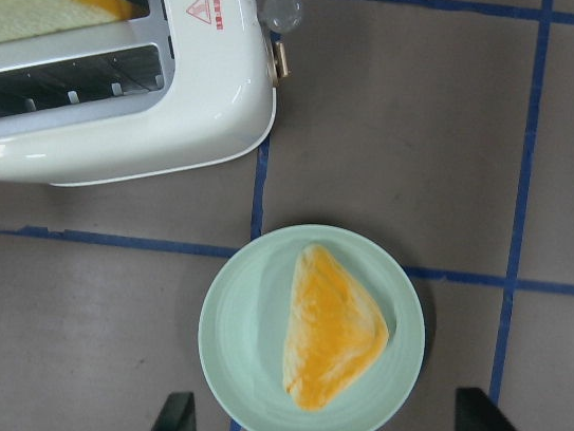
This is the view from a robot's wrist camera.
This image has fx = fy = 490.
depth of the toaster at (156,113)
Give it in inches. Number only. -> 11.2
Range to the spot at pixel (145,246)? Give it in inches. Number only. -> 17.7
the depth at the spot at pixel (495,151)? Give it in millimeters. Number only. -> 442
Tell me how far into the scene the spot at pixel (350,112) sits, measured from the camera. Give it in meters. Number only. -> 0.442
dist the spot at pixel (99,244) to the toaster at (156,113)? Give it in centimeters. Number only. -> 21.0
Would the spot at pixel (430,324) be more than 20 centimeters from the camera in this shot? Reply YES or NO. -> YES
